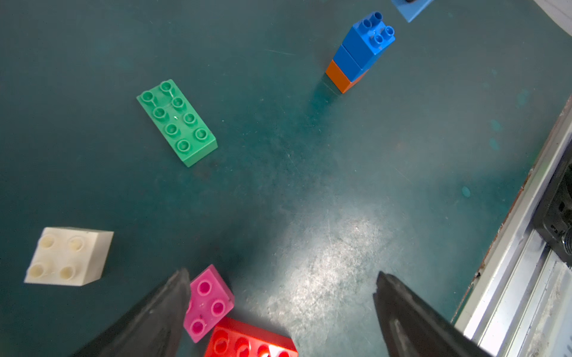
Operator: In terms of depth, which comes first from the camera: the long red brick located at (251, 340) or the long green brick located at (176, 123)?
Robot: long red brick
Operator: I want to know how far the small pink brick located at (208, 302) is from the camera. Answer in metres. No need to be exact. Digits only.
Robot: 0.14
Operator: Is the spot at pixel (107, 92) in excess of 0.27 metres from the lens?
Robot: No
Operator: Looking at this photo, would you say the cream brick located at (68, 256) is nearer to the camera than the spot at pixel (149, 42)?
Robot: Yes
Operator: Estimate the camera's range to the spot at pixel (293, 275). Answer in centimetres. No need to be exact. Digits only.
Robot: 17
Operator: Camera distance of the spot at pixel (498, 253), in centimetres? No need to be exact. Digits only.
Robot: 22
